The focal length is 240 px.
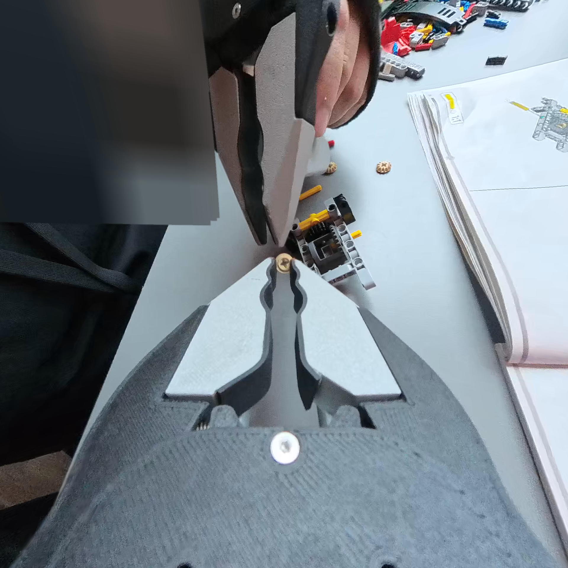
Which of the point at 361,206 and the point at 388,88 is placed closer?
the point at 361,206

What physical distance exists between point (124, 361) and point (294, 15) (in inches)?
9.67

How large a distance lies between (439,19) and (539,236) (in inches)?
11.62

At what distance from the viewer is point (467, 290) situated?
157 mm

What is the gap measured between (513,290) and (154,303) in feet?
0.85

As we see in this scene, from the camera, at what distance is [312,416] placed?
148mm

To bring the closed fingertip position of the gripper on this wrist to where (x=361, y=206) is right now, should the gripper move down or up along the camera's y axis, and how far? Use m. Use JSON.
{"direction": "up", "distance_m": 0.052}

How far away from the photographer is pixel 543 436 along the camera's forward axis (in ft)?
0.38

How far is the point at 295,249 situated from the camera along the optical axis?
7.74 inches

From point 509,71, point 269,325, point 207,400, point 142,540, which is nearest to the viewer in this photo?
point 142,540

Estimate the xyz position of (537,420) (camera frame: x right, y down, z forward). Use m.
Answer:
(0.127, 0.069, 0.120)

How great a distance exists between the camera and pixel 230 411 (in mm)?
59

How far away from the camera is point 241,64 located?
0.458 feet

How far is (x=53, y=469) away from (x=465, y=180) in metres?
1.38

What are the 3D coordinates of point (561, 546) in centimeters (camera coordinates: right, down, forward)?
(12.1, 11.5, 10.4)

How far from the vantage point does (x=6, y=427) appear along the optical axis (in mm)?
171

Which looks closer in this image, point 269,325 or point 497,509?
point 497,509

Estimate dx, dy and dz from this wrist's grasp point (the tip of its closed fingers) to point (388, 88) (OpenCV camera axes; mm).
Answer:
(116, -201, 109)

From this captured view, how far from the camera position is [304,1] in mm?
100

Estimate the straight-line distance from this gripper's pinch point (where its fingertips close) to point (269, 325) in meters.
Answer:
0.07

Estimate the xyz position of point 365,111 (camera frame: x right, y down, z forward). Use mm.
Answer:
(88, -185, 255)

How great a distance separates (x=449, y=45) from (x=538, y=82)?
0.11 metres

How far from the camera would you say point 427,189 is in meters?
0.20

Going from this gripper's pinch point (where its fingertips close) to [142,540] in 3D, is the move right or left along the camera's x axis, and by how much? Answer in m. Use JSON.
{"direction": "left", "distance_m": 0.022}

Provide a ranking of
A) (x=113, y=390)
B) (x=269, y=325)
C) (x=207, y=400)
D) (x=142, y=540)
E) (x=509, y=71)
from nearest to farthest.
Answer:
(x=142, y=540) → (x=207, y=400) → (x=269, y=325) → (x=113, y=390) → (x=509, y=71)

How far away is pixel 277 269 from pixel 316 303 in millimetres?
53
